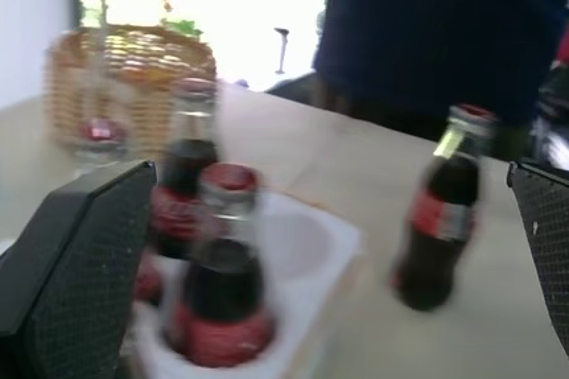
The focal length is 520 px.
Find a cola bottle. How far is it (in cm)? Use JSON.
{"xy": [441, 214], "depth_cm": 38.9}
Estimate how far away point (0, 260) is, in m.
0.06
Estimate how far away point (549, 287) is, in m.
0.09
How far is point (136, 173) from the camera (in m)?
0.09
